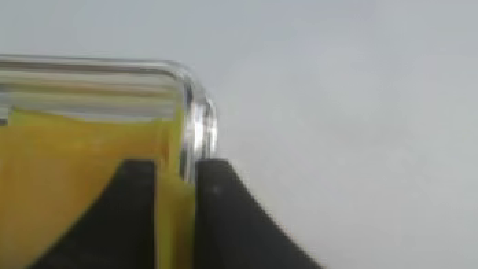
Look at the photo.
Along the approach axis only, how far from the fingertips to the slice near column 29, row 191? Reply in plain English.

The remaining forward travel before the fingers are even with the slice near column 29, row 191 is 5.8 cm.

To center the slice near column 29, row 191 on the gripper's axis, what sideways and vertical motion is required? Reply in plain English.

In the gripper's own frame, pointing the fingers straight at the slice near column 29, row 191 calls for a shift of 4.0 cm to the left and 3.2 cm down.

